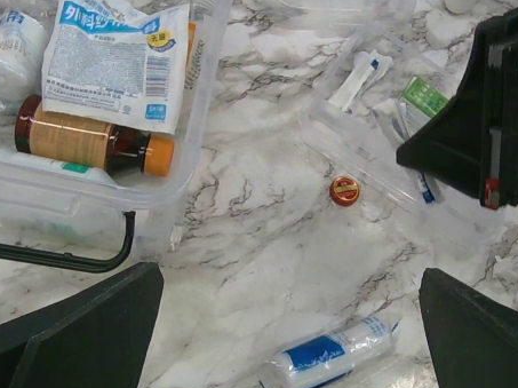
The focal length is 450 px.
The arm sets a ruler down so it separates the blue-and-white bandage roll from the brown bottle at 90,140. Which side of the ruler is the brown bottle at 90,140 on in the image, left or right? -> left
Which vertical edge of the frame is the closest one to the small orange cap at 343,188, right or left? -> right
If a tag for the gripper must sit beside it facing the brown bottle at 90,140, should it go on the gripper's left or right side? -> left
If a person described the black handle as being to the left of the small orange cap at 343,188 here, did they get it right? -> yes
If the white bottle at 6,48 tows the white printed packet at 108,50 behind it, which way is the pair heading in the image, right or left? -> left
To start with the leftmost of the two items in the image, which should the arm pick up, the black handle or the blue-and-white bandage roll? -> the black handle
